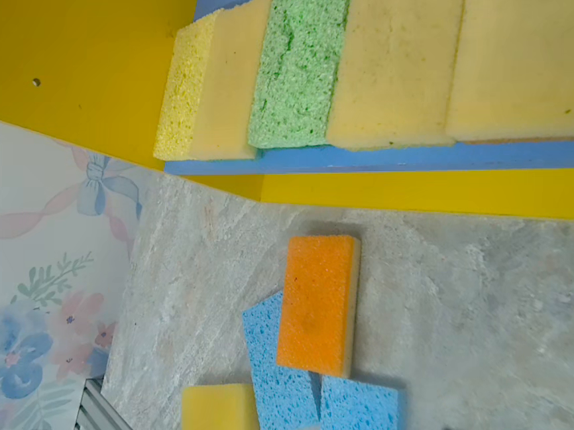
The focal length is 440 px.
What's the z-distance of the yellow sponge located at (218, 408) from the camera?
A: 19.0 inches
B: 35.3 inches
A
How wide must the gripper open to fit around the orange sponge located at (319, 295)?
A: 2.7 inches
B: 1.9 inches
A
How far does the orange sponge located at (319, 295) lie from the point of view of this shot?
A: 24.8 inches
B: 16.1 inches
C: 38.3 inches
B
